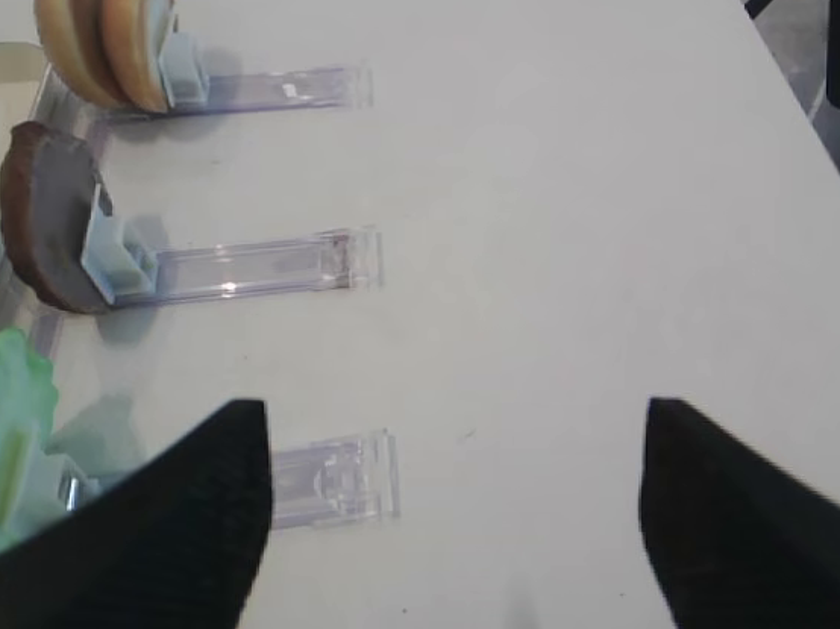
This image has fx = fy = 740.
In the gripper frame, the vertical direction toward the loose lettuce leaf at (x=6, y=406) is down.
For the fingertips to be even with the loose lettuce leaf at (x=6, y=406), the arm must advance 6 inches.
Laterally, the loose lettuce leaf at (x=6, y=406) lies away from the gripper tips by 7 inches left.
